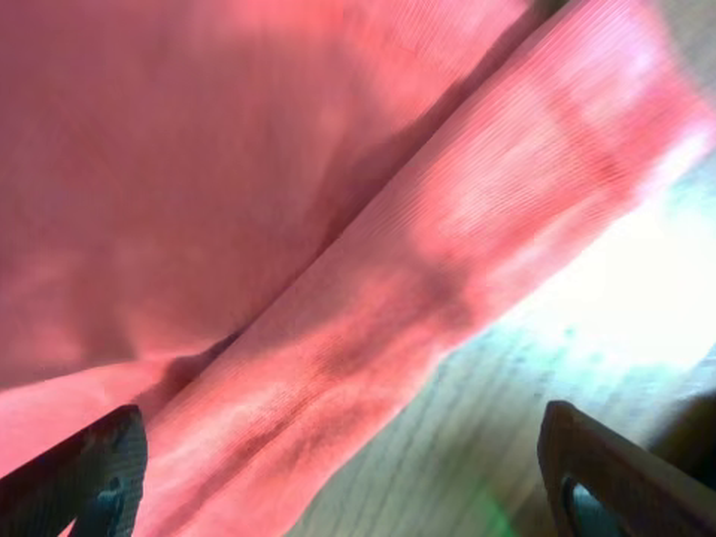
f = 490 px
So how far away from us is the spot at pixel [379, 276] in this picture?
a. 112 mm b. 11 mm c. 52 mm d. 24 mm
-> a.
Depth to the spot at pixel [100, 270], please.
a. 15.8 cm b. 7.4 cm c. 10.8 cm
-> c.
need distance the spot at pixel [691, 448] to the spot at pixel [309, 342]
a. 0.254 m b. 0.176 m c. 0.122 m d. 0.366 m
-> c.
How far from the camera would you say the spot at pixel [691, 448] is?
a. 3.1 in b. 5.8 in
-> b.
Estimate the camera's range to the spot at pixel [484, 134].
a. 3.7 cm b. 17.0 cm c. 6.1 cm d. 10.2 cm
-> d.
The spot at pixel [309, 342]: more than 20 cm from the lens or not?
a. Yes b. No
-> b.
